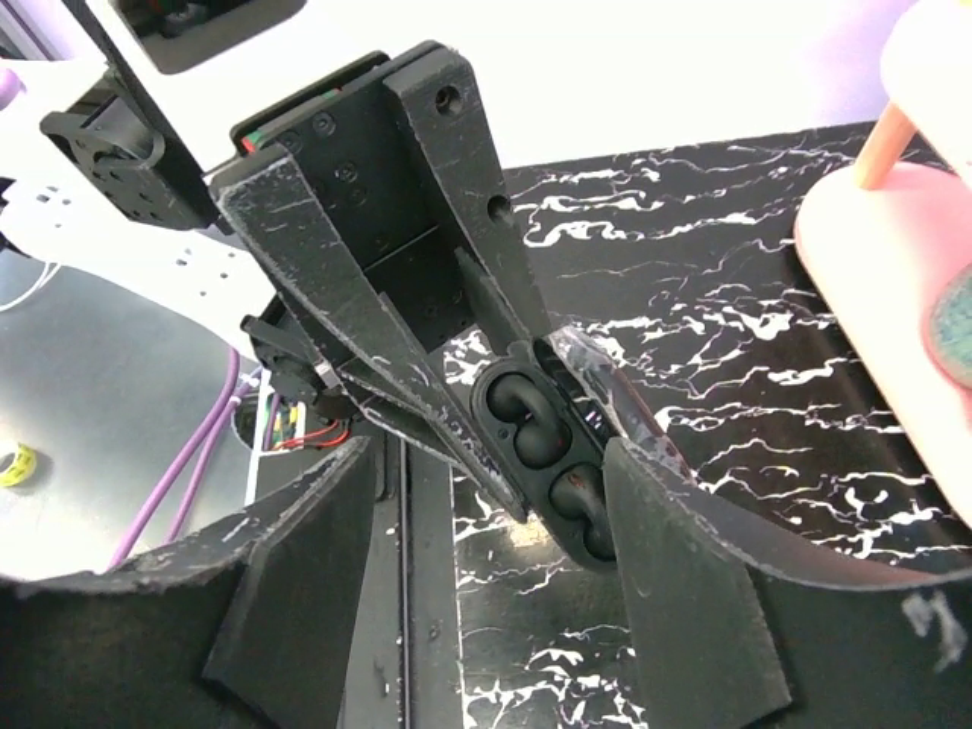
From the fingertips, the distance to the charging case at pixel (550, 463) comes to 2.1 cm.
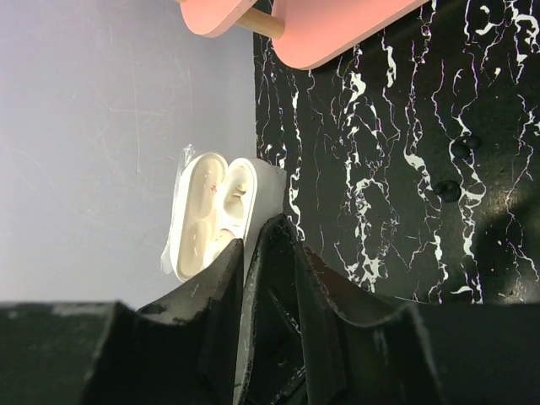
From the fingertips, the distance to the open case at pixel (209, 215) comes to 3.3 cm.
